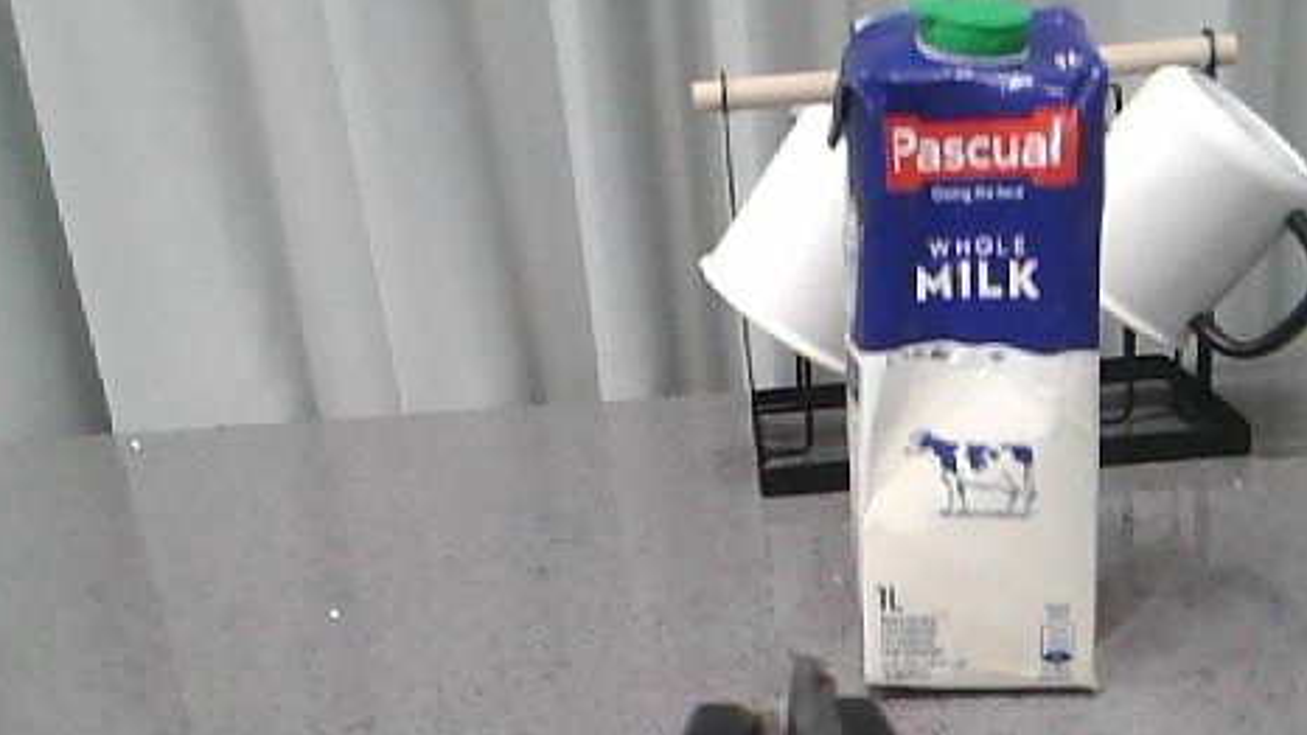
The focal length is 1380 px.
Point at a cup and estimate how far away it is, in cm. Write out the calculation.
Position in the image: (1207, 183)
Endpoints: (1213, 345), (1226, 90)
Span in pixels = sqrt((1226 - 1213)^2 + (345 - 90)^2) = 255 px
Physical span: about 10.8 cm
Distance = focal length * physical span / span in pixels = 1380 * 10.8 / 255 = 58.4 cm
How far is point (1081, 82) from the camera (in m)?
0.378
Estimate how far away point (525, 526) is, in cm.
61.3
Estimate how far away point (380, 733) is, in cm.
44.6
